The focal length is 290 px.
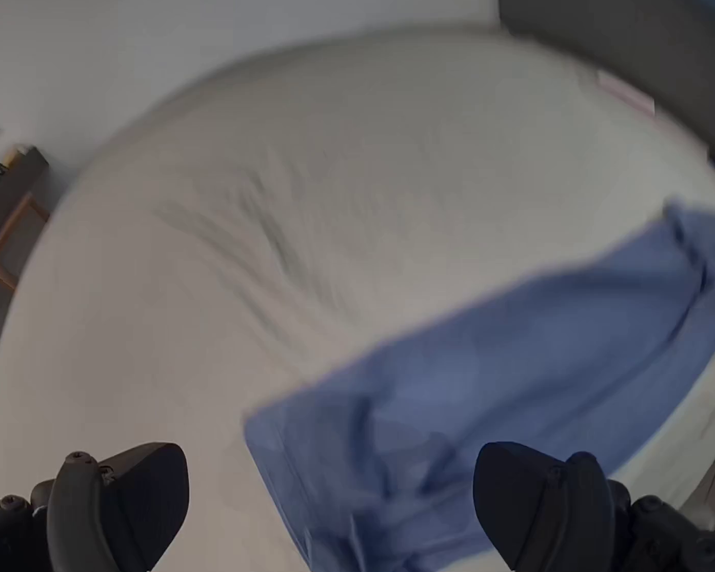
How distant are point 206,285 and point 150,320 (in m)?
0.083

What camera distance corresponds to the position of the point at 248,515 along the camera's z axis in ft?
0.528

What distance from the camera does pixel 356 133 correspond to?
1.441 feet

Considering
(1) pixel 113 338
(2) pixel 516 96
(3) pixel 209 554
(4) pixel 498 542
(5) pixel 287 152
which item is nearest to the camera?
(4) pixel 498 542

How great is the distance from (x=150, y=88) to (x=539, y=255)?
1396mm

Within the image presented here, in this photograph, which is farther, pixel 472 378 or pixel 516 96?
pixel 516 96

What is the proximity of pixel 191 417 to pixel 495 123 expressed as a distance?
60.4 centimetres

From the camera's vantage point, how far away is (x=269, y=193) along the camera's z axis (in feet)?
1.218

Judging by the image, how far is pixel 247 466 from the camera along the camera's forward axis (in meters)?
0.184

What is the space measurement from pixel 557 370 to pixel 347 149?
0.388 m

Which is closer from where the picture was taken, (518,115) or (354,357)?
(354,357)

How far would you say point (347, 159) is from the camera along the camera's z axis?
0.394 m

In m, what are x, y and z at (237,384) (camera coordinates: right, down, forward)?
(-0.102, 0.084, 0.225)

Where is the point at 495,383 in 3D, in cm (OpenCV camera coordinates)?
(11.0, 7.4, 20.5)

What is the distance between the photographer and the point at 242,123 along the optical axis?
55.6 cm

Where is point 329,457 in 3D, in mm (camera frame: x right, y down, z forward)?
(-19, 124, 186)

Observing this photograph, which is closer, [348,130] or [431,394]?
[431,394]

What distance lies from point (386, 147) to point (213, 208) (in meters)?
0.267

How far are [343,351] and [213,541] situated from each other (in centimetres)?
19.4

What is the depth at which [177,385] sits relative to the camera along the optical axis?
0.746 ft

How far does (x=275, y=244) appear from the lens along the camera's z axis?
31.1 centimetres

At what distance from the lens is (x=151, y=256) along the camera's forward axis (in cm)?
33.9

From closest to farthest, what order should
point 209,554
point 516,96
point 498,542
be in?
1. point 498,542
2. point 209,554
3. point 516,96
